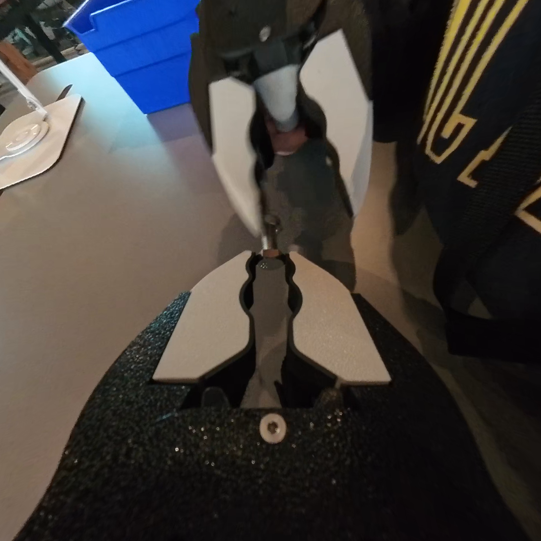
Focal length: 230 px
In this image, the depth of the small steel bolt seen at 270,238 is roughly 140 millimeters.
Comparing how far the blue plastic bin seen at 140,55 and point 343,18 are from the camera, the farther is the blue plastic bin seen at 140,55.
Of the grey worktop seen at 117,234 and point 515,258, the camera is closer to point 515,258.
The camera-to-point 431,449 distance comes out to 50 millimeters.
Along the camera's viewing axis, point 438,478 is 43 millimeters out.
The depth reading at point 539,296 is 79 millimeters.
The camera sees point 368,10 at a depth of 162 millimeters.
